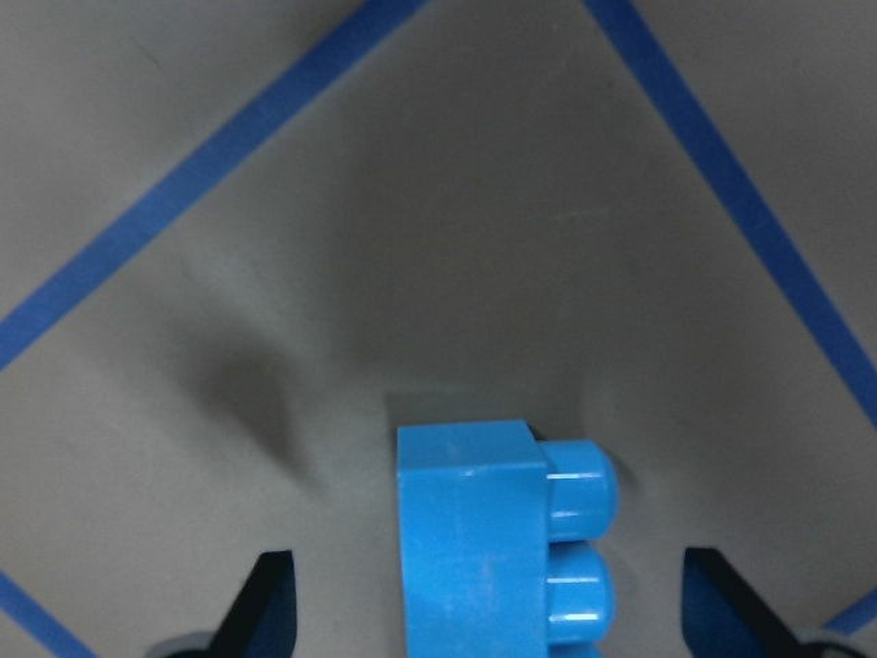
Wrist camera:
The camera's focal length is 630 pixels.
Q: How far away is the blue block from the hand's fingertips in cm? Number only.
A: 2.0
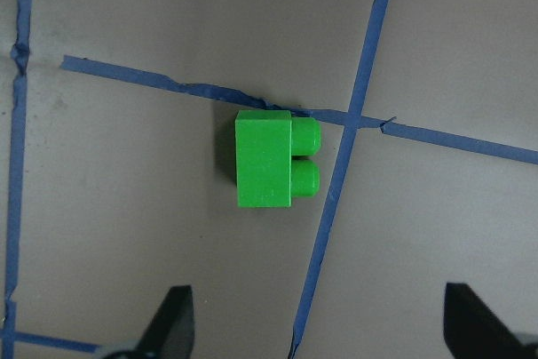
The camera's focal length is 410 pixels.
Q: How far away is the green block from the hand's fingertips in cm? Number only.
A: 12.8
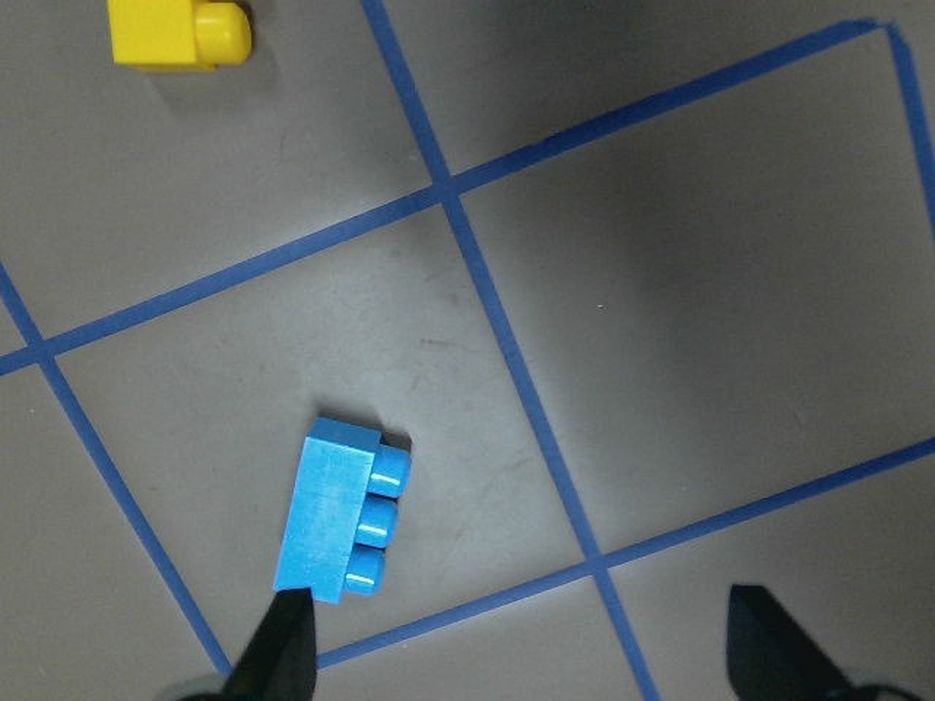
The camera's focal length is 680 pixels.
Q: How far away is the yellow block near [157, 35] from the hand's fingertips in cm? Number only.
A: 28.7
